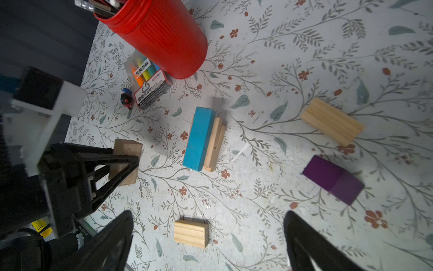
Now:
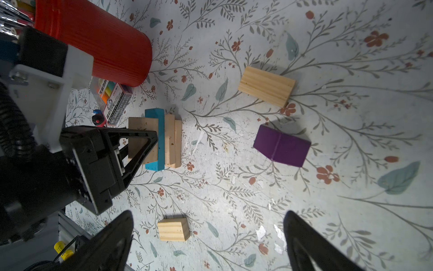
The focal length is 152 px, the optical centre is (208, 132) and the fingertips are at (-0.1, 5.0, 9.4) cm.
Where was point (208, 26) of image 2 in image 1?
[277, 48]
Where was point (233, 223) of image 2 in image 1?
[262, 242]
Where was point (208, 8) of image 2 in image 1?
[280, 31]
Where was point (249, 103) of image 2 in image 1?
[305, 132]
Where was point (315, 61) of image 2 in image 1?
[383, 113]
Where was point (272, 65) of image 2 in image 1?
[338, 104]
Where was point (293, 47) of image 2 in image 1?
[363, 94]
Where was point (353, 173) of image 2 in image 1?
[402, 224]
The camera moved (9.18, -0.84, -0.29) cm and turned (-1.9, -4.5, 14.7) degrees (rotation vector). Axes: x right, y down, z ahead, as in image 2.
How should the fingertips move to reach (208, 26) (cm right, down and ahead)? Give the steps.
Match in image 1: (277, 48)
Lens distortion: small
Corrected for the turn = (277, 48) rotated by (1.9, 4.5, -14.7) degrees = (267, 21)
Parallax in x = 267 - 208 = 59 px
Pixels from centre = 267 - 208 = 59 px
Depth = (focal length * move right - pixels from centre * move ahead) / parallax = (152 * 9.18 - 59 * (-0.29)) / 59 = (1395.36 - (-17.11)) / 59 = 1412.47 / 59 = 23.9 cm
Right of the camera: about 0.0 cm
Down from the camera: about -15.6 cm
Offset = (right, down, depth) - fingertips = (0.0, -15.6, 23.9) - (-0.1, 5.0, 9.4) = (0.1, -20.6, 14.5) cm
Between the fingers? no
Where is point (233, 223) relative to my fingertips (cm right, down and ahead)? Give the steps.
Match in image 1: (262, 242)
Lens distortion: small
Corrected for the turn = (262, 242) rotated by (1.9, 4.5, -14.7) degrees = (301, 220)
Parallax in x = 301 - 233 = 68 px
Pixels from centre = 301 - 208 = 93 px
Depth = (focal length * move right - pixels from centre * move ahead) / parallax = (152 * 9.18 - 93 * (-0.29)) / 68 = (1395.36 - (-26.97)) / 68 = 1422.33 / 68 = 20.9 cm
Right of the camera: about 3.4 cm
Down from the camera: about 11.7 cm
Offset = (right, down, depth) - fingertips = (3.4, 11.7, 20.9) - (-0.1, 5.0, 9.4) = (3.5, 6.7, 11.5) cm
Between the fingers? no
